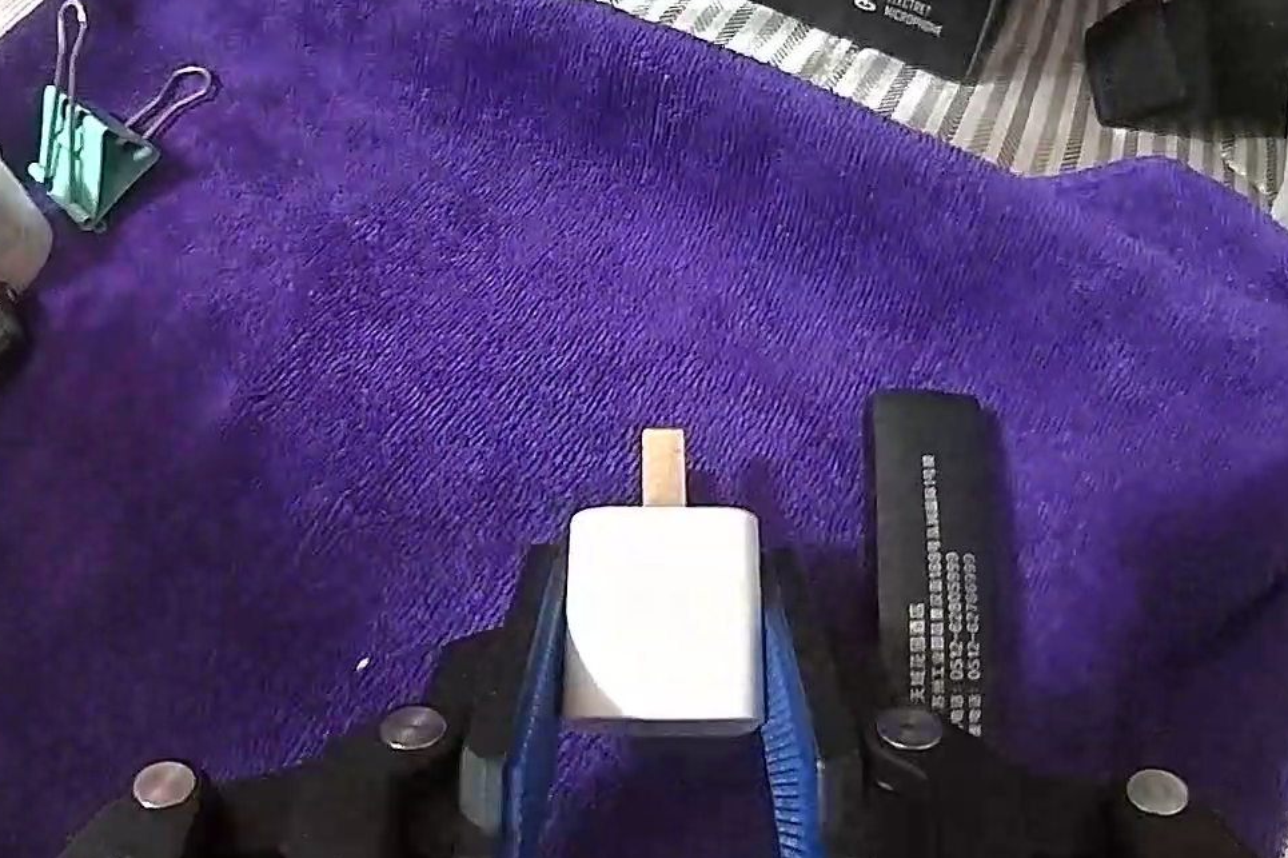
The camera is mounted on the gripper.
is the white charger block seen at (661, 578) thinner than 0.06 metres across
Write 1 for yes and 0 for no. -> 1
